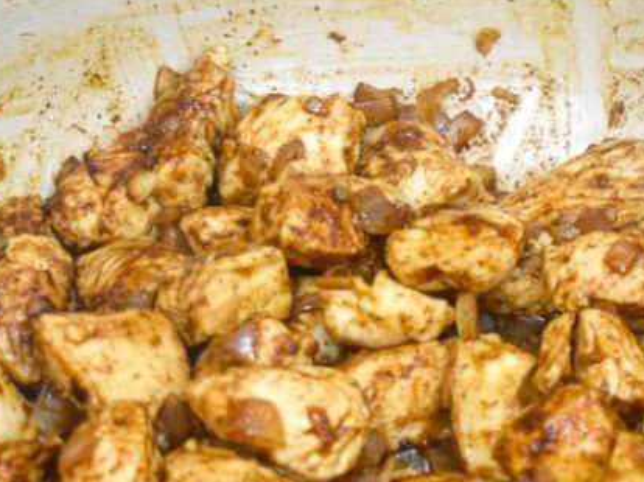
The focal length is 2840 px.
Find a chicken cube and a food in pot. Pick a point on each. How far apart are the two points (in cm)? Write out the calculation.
Chicken cube: at (288, 417), depth ≈ 47.6 cm
Food in pot: at (451, 468), depth ≈ 50.0 cm
Gap in the image plane ≈ 3.0 cm
Depth gap = 50.0 − 47.6 = 2.4 cm
Straight-line distance = √(gap in the image plane² + depth gap²) = √(3.0² + 2.4²) = 3.8 cm
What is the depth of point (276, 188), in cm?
52.4
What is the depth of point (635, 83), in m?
0.560
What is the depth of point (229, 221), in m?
0.529
